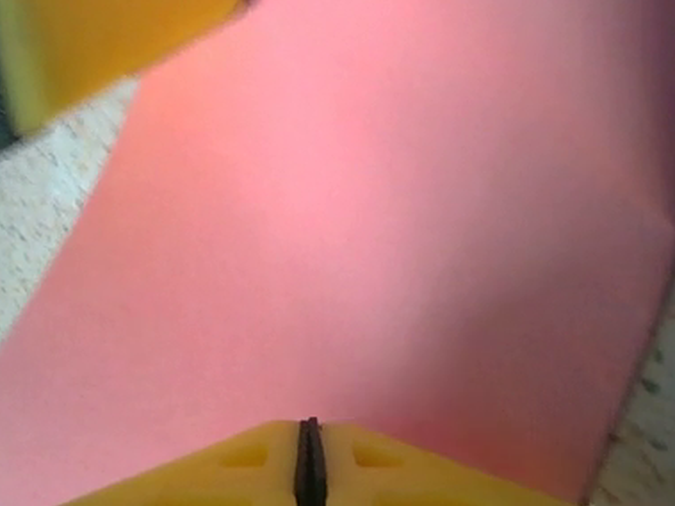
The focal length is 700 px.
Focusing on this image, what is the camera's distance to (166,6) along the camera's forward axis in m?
0.090

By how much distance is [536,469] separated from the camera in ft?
0.296

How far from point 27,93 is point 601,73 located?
0.208 ft

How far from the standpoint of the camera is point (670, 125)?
0.064m

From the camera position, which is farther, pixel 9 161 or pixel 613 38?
pixel 9 161

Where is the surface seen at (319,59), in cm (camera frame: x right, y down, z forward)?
(-0.3, -2.7, 9.7)

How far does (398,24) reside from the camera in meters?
0.084

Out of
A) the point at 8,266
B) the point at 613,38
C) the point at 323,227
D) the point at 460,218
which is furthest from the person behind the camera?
the point at 8,266

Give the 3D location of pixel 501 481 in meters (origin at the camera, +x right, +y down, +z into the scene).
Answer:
(0.017, 0.023, 0.074)

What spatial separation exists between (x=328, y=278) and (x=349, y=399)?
0.75 inches

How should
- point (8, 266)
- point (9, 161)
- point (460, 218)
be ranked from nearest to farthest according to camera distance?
point (460, 218) < point (9, 161) < point (8, 266)

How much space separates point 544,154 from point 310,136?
3.9 centimetres

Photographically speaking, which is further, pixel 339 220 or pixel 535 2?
pixel 339 220

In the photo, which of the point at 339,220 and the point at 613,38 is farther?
the point at 339,220

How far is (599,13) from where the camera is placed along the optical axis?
0.215 ft

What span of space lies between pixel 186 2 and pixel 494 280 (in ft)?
0.179

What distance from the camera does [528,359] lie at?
0.282 ft

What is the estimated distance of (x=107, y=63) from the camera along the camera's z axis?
0.279 ft

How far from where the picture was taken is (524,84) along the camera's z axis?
0.243ft

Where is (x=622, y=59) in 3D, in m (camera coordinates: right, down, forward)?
(0.027, -0.018, 0.065)

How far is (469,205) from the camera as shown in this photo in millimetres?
85

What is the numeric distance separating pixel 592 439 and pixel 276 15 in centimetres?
7.0
